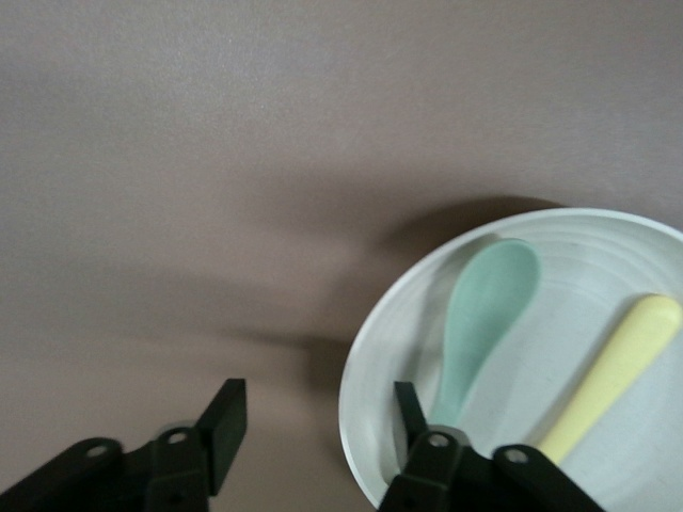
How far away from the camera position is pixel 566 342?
215mm

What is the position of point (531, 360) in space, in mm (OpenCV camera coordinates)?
(99, 53, 218)

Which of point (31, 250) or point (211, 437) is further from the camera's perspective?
point (31, 250)

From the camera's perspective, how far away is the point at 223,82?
18.2 centimetres

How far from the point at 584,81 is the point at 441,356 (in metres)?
0.147

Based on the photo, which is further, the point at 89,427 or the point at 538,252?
the point at 89,427

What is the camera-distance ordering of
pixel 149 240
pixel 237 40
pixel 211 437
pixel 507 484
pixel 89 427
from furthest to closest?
pixel 89 427 > pixel 149 240 > pixel 237 40 > pixel 211 437 > pixel 507 484

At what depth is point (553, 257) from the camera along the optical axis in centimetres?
20.3

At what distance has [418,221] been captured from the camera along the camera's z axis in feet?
0.658

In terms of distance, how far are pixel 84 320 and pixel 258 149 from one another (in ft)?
0.420

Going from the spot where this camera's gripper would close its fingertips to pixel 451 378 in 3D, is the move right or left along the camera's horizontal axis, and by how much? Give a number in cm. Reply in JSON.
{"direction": "right", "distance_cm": 6.5}

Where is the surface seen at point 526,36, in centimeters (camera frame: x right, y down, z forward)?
(7.9, -9.7, 17.8)

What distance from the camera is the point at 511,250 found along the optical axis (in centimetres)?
18.9

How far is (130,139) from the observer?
0.189 m

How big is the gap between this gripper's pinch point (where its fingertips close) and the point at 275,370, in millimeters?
63

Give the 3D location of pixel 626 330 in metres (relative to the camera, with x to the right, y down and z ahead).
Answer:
(0.142, 0.035, 0.207)

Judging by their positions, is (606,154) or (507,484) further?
(606,154)

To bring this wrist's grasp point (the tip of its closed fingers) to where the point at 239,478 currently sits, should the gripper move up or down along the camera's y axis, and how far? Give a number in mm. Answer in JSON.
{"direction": "down", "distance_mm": 66}

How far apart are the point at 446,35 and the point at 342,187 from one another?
79mm

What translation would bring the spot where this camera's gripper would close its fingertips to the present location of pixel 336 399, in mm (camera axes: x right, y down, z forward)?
(6, 14, 63)

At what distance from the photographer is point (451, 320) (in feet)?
0.655

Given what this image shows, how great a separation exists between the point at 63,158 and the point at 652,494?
14.05 inches

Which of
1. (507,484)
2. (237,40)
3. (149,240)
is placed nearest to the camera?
(507,484)

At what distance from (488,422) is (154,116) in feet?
0.759

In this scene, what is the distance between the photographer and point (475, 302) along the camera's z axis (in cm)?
19.8

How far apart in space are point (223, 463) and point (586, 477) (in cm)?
21.6

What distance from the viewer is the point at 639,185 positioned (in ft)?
0.643
